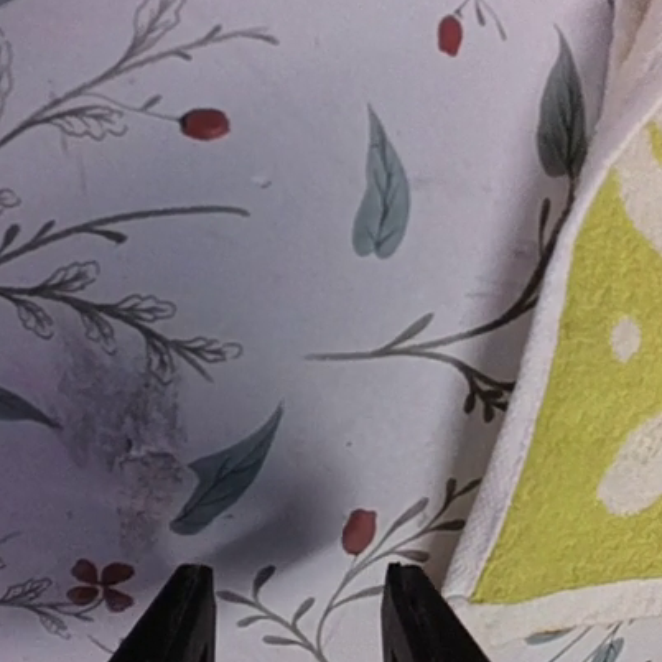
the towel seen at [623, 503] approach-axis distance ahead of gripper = 0.024 meters.
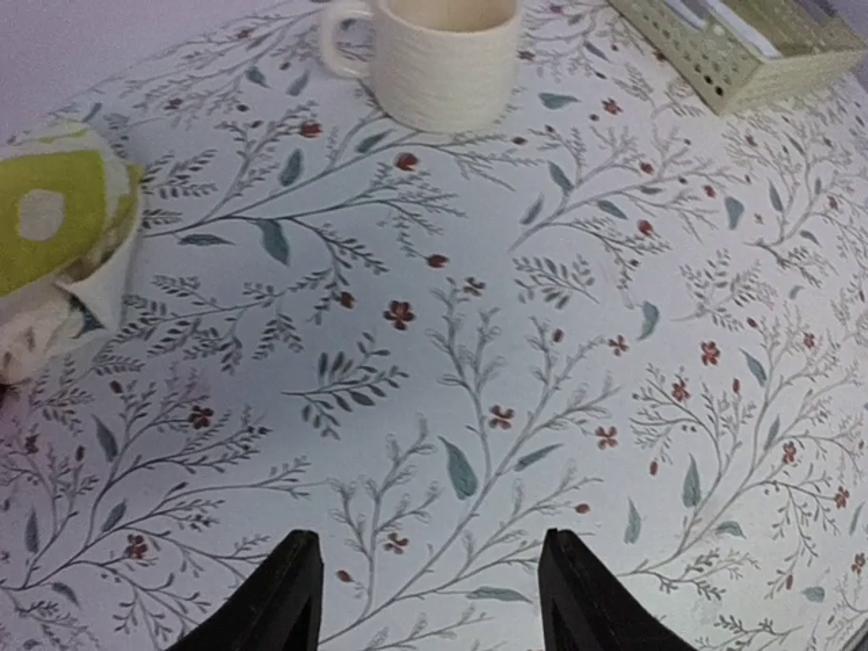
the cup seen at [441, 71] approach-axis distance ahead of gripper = 0.219 meters.
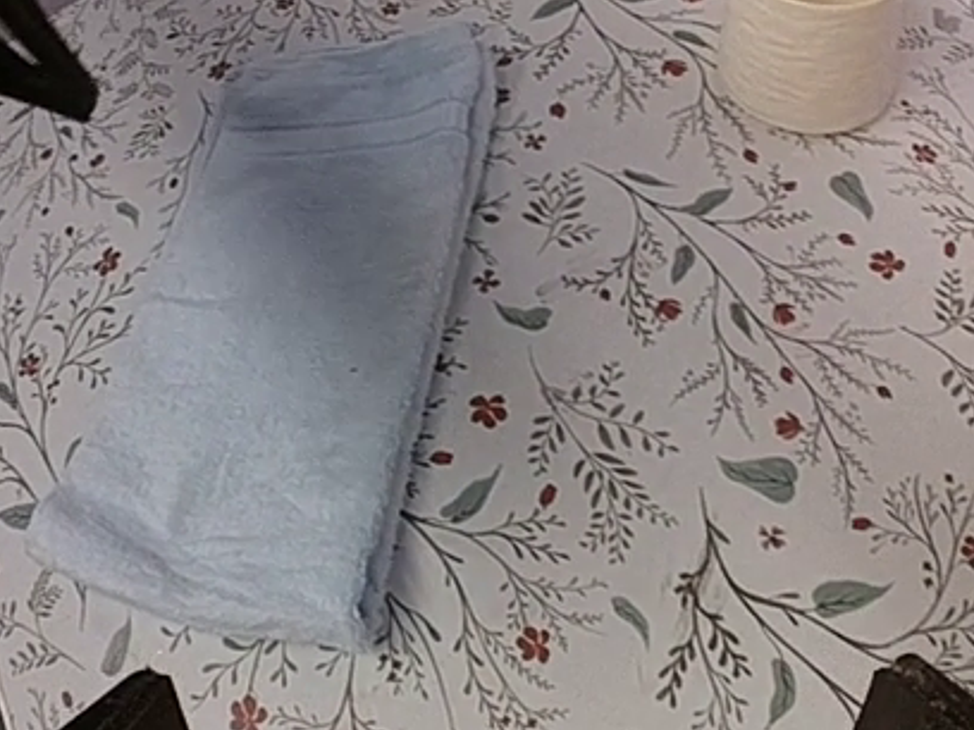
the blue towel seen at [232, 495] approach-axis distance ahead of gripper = 0.206 meters.
